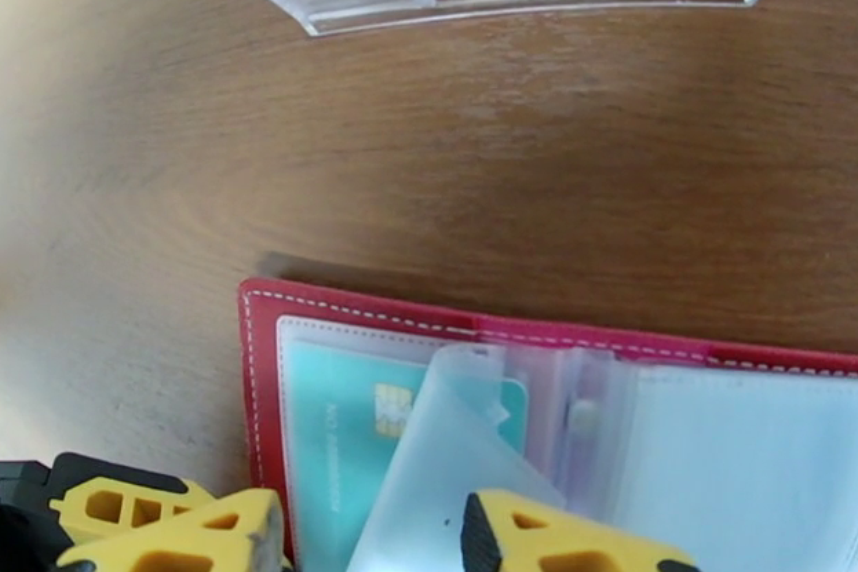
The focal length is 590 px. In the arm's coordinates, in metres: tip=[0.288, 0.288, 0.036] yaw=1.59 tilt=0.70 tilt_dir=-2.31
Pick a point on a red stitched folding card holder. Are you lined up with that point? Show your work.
Red stitched folding card holder: pixel (791, 467)
Going straight down, the gripper lands at: (452, 461)
Error right in the picture ~ 0.066 m
Error up in the picture ~ 0.003 m
Picture right, in the arm's axes = (cos(yaw), sin(yaw)) = (cos(1.59), sin(1.59)) = (-0.019, 1.000)
Picture up, in the arm's axes = (-sin(yaw), cos(yaw)) = (-1.000, -0.019)
Move = error right * picture right + error up * picture up = 0.066 * (-0.019, 1.000) + 0.003 * (-1.000, -0.019) = (-0.004, 0.066) m
Target = tip + move = (0.288, 0.288) + (-0.004, 0.066) = (0.284, 0.354) m
Length of the move = sqrt((-0.004)**2 + 0.066**2) = 0.066 m
Lined up (within 0.02 m)? 0.066 >= 0.02, so no
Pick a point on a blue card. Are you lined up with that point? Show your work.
Blue card: pixel (347, 400)
Going straight down, the gripper lands at: (452, 461)
Error right in the picture ~ -0.026 m
Error up in the picture ~ 0.008 m
Picture right, in the arm's axes = (cos(yaw), sin(yaw)) = (cos(1.59), sin(1.59)) = (-0.019, 1.000)
Picture up, in the arm's axes = (-sin(yaw), cos(yaw)) = (-1.000, -0.019)
Move = error right * picture right + error up * picture up = -0.026 * (-0.019, 1.000) + 0.008 * (-1.000, -0.019) = (-0.008, -0.026) m
Target = tip + move = (0.288, 0.288) + (-0.008, -0.026) = (0.280, 0.262) m
Length of the move = sqrt((-0.008)**2 + (-0.026)**2) = 0.027 m
Lined up (within 0.02 m)? 0.027 >= 0.02, so no
